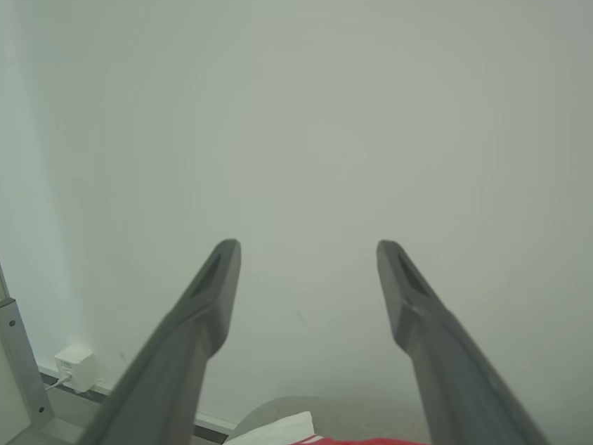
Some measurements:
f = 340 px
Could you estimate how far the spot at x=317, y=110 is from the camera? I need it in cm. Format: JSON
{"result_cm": 49.6}
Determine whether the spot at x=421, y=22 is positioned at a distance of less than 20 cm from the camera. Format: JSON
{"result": false}
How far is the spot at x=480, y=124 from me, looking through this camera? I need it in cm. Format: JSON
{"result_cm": 43.0}
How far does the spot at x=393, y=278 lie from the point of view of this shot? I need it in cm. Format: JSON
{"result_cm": 9.1}
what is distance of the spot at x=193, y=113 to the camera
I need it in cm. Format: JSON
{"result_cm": 56.4}
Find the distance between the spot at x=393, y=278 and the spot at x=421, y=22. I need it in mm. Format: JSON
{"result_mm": 450}
